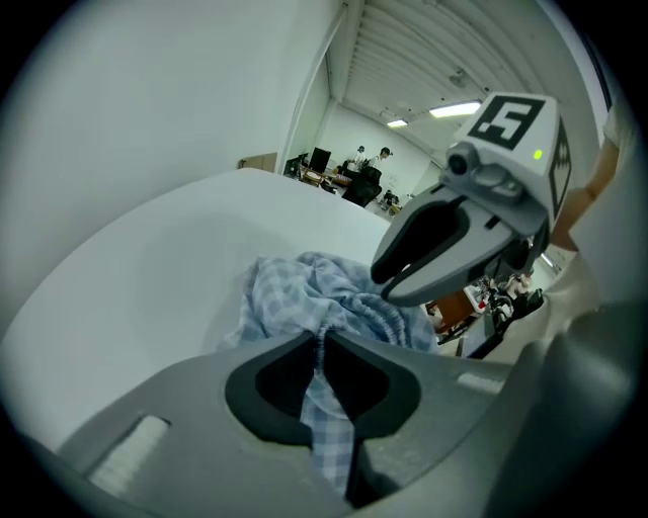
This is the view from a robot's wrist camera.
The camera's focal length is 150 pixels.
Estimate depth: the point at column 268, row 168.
1.083 m.
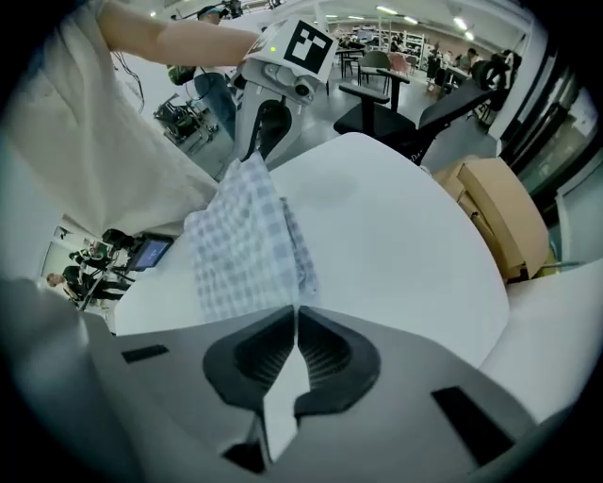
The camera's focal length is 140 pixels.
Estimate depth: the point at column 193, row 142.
2.399 m.
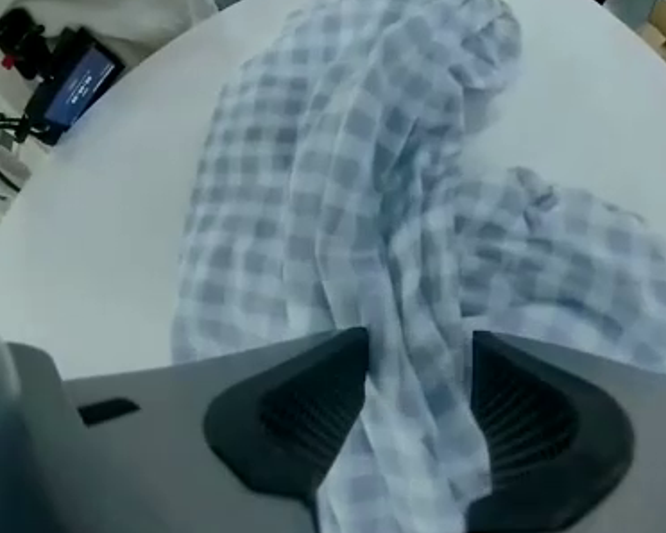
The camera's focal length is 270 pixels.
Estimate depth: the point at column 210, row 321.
0.176 m.
